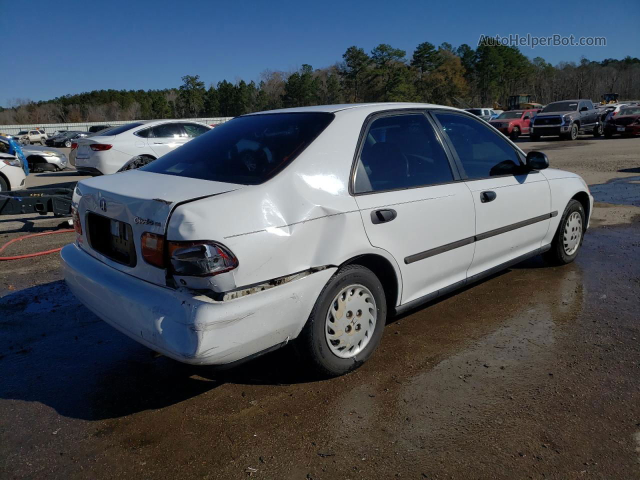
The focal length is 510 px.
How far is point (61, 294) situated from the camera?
478cm

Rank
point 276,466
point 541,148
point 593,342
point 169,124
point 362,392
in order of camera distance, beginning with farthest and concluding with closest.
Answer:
point 541,148 → point 169,124 → point 593,342 → point 362,392 → point 276,466

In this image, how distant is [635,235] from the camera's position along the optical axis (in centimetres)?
643

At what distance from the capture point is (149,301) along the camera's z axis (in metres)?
2.56

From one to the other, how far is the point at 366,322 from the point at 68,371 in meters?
1.98

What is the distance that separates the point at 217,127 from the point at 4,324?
7.76ft

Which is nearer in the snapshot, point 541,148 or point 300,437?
point 300,437

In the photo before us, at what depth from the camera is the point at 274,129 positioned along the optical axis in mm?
3385

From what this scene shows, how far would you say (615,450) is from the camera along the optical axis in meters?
2.42

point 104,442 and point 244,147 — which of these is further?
point 244,147

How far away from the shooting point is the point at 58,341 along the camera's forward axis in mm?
3766

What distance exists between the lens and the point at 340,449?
8.14 feet

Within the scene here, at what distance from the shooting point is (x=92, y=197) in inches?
120

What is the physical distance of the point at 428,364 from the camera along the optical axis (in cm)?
331

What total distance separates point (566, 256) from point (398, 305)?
269 cm

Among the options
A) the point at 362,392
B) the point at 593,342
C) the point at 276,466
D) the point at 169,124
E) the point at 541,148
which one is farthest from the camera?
the point at 541,148

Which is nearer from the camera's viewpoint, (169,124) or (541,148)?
(169,124)

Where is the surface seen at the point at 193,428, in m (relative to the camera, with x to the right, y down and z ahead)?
(-0.67, 1.00, 2.69)

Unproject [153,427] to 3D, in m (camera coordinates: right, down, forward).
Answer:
(-0.89, 1.00, 2.70)

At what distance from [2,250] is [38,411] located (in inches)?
168

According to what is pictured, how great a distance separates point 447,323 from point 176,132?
33.2 ft

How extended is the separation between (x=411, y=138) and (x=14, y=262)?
4903 mm

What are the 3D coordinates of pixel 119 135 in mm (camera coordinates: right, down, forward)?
(-4538, -2374, 11461)
